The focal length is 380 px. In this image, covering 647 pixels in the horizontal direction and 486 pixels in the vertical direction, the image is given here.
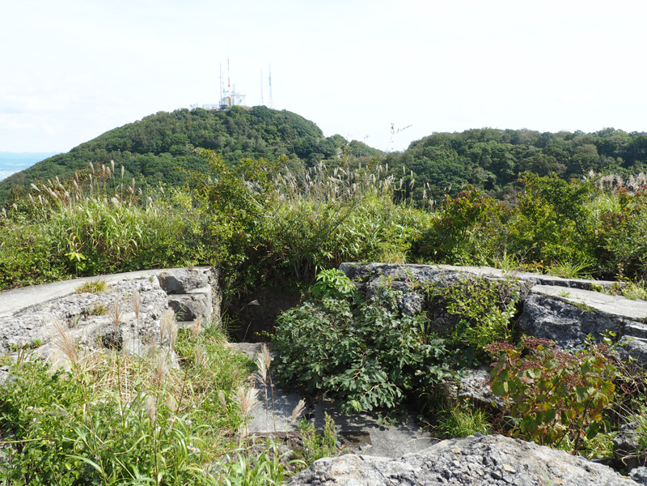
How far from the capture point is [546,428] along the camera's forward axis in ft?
7.86

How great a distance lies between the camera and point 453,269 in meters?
4.53

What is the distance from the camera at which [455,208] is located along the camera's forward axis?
5.40 m

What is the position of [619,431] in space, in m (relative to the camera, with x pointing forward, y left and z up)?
(2.51, -1.97, -1.25)

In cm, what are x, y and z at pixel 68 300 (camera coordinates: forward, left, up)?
(371, 251, -56)

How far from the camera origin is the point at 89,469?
194 cm

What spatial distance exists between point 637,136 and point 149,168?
21.0 m

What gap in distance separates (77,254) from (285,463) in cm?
378

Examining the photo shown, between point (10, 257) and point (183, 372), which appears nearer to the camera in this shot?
point (183, 372)

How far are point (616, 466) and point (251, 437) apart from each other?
2207mm

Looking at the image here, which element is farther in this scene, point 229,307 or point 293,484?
point 229,307

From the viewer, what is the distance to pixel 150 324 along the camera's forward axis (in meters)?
4.24

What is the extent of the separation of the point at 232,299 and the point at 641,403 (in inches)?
192

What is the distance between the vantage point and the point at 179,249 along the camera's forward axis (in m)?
5.39

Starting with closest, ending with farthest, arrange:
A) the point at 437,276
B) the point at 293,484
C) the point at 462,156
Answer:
the point at 293,484 < the point at 437,276 < the point at 462,156

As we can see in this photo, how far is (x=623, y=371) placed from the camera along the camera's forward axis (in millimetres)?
2881

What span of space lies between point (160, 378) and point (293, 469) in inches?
56.3

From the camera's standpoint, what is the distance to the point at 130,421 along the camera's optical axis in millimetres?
2117

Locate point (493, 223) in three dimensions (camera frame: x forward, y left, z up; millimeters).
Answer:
(6059, -2729, 305)

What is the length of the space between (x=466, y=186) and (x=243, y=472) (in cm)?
487

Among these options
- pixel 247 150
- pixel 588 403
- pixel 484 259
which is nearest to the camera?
pixel 588 403

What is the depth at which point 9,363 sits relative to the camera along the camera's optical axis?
248cm
